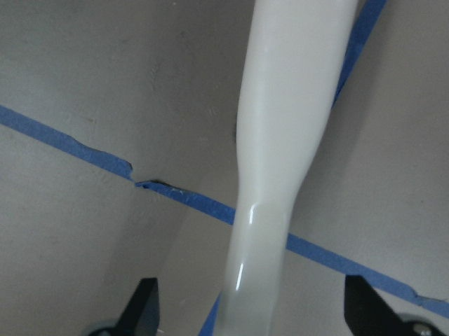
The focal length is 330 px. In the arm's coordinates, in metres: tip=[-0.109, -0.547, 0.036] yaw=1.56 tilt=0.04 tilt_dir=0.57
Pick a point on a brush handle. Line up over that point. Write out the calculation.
Brush handle: pixel (298, 36)
Going straight down, the gripper lands at: (250, 286)
Error right in the image ~ 0.019 m
Error up in the image ~ 0.112 m
Image right, in the arm's axes = (cos(yaw), sin(yaw)) = (cos(1.56), sin(1.56)) = (0.011, 1.000)
Image up, in the arm's axes = (-sin(yaw), cos(yaw)) = (-1.000, 0.011)
Move = error right * image right + error up * image up = 0.019 * (0.011, 1.000) + 0.112 * (-1.000, 0.011) = (-0.112, 0.020) m
New position = tip + move = (-0.109, -0.547) + (-0.112, 0.020) = (-0.221, -0.527) m
Distance to move = sqrt((-0.112)**2 + 0.020**2) = 0.114 m
Lined up already (within 0.02 m)? 0.114 >= 0.02, so no
